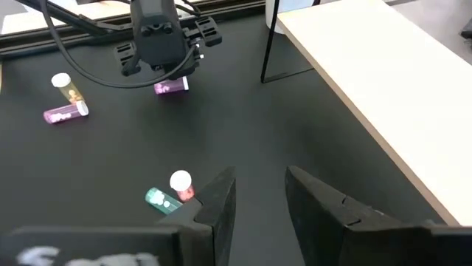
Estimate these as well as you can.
> If the robot exchanged the positions of the yellow bottle at column 61, row 80 and the white round cap at column 181, row 178, would the white round cap at column 181, row 178 appear on the left or right of the yellow bottle at column 61, row 80?
left
> Which direction, right or left, should a viewer glance to move from the white round cap at column 181, row 178 over to the yellow bottle at column 61, row 80 in this picture?
left
> In pixel coordinates where y counts downward from the top row, which of the yellow bottle at column 61, row 80 or the white round cap at column 181, row 178 has the smaller y value?
the yellow bottle
